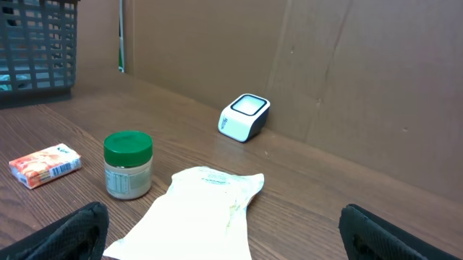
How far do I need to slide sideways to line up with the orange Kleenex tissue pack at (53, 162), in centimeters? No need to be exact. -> Left by 27 centimeters.
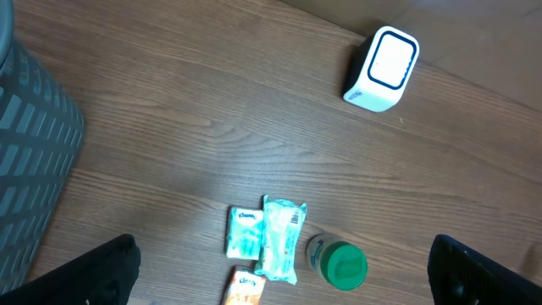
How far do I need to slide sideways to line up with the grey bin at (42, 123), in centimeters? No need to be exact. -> Left by 22 centimeters.
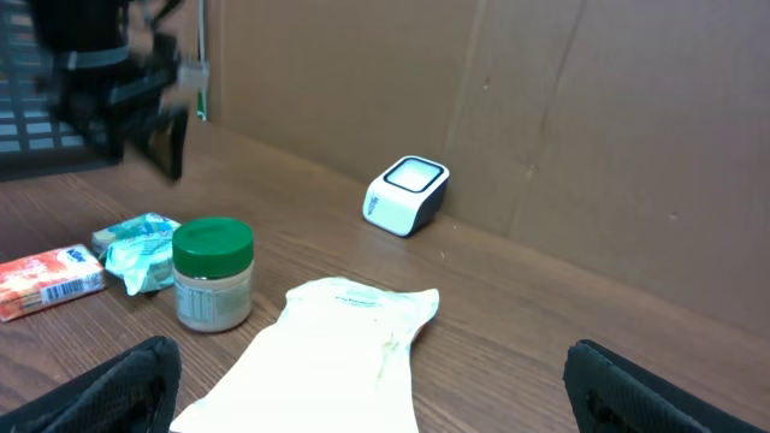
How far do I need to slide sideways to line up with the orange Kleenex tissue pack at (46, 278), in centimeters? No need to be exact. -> Left by 29 centimeters.
